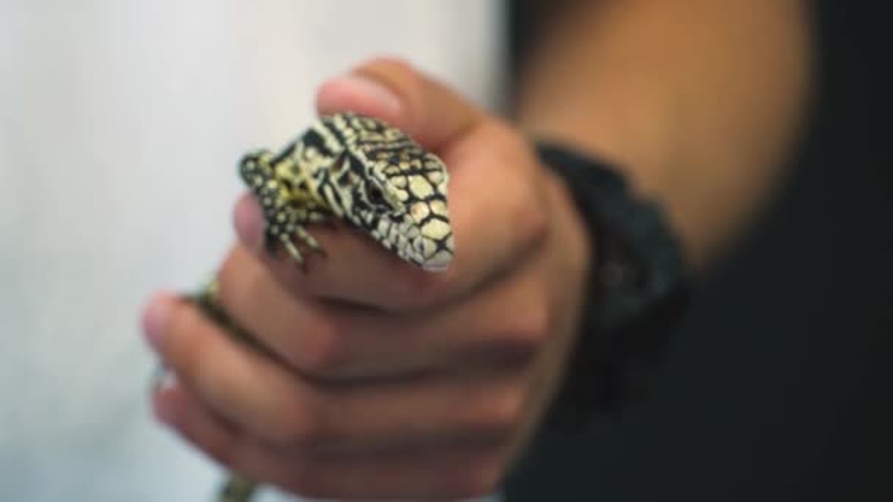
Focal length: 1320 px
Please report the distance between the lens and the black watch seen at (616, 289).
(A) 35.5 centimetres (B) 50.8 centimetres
A
